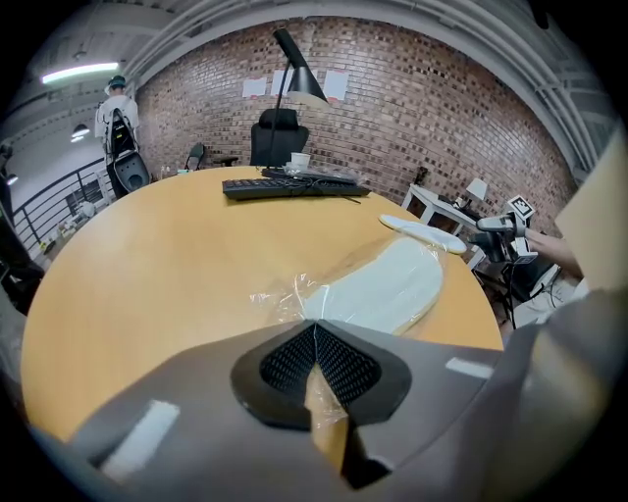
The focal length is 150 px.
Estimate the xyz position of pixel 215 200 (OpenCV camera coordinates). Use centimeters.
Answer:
(-21.7, -10.8, 28.3)

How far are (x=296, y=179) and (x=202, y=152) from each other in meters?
2.20

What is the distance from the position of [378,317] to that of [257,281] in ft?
0.42

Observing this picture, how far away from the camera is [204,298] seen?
121mm

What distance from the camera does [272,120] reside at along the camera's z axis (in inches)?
38.53

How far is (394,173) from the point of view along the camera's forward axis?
1.32 metres

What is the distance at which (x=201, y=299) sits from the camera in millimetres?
119

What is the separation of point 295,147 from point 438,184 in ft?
4.94

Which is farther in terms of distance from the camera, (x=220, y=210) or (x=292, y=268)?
(x=220, y=210)

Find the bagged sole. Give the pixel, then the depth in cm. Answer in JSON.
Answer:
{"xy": [383, 289], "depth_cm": 14.8}

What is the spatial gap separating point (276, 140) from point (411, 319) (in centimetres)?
145.2

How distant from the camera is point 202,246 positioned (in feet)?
0.57

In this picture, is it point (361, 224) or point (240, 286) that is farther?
point (361, 224)

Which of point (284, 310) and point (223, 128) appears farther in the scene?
point (223, 128)

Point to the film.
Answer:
(318, 391)

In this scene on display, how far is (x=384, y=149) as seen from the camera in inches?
48.05

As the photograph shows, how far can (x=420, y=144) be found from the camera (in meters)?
1.08

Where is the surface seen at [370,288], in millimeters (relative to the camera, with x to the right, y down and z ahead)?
(62, 43, 152)

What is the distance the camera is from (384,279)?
0.16m
